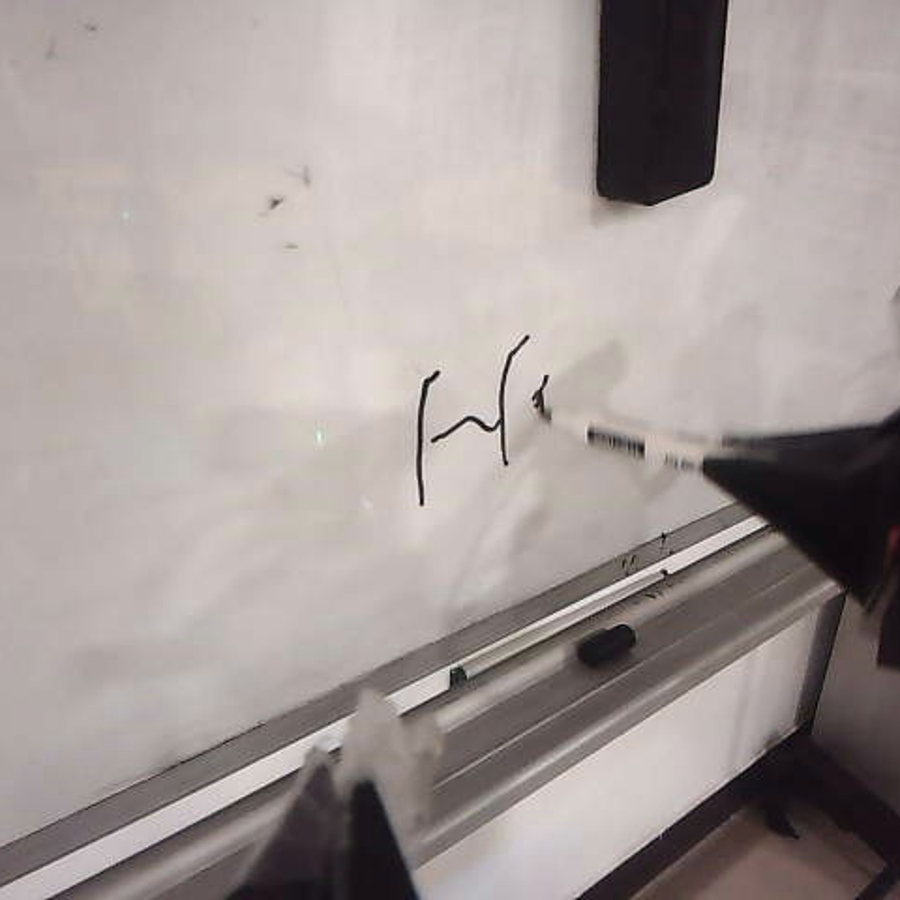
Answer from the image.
For the black eraser, give the up-or-down offset from the gripper's boresight in the wrist image.

up: 0.148 m

Measured only along the gripper's pointing direction, how far away from the fingertips is the whiteboard tray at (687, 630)?

about 0.255 m

How far forward is the black eraser, measured from the fingertips along where the gripper points?

about 0.225 m

How far do the fingertips need to slide left or right to match up with the marker?

right: 0.108 m

How far should the hand move laterally to line up with the whiteboard tray?

right: 0.169 m

